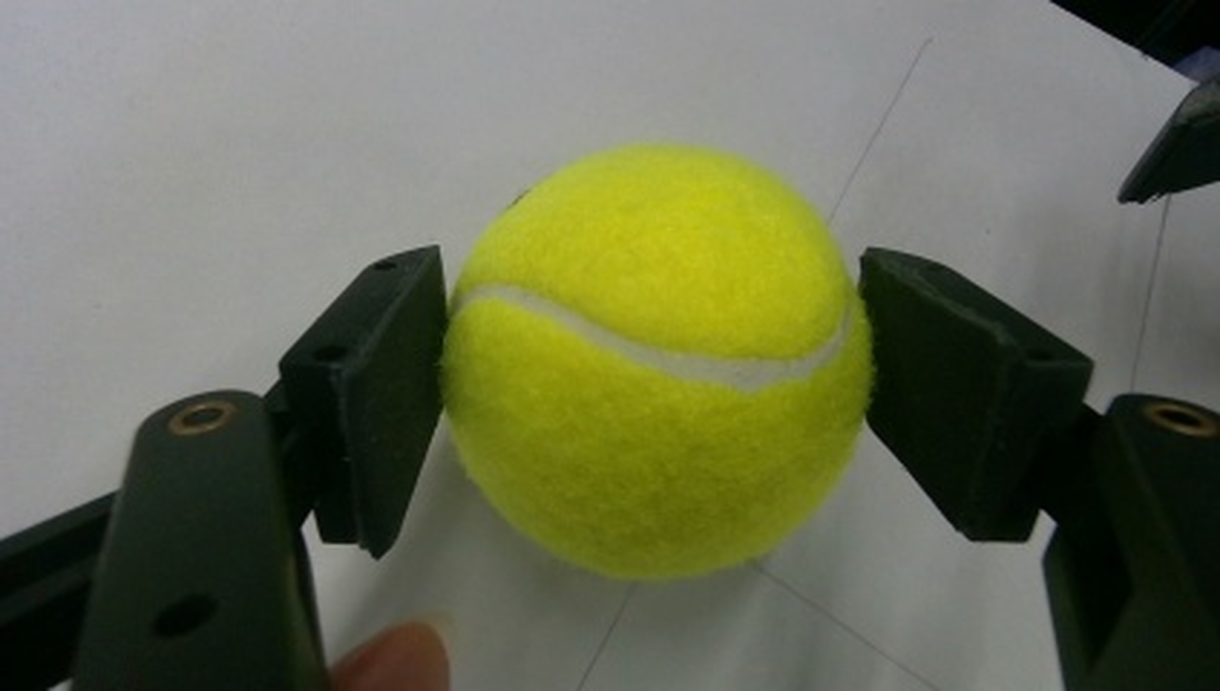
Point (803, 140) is 0.000 meters above the tabletop.
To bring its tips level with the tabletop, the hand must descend 0.031 meters.
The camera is 0.125 meters above the tabletop.
